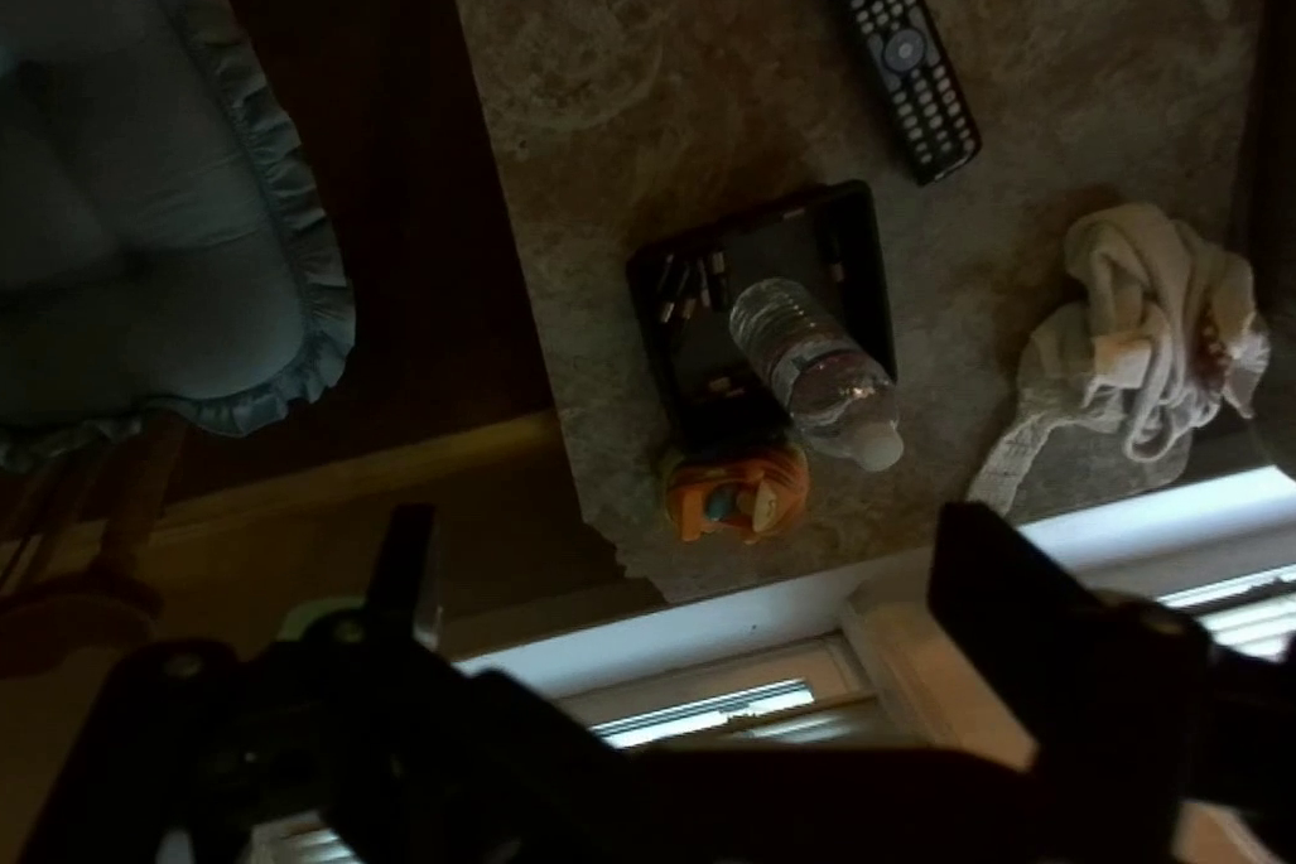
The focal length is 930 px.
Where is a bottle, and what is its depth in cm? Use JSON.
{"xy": [817, 367], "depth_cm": 57.2}
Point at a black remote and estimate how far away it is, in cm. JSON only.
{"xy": [900, 17], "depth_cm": 58.1}
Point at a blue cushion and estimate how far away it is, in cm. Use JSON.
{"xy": [20, 128], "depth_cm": 71.1}
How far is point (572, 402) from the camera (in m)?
0.733
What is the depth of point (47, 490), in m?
0.831
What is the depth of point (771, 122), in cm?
63.5
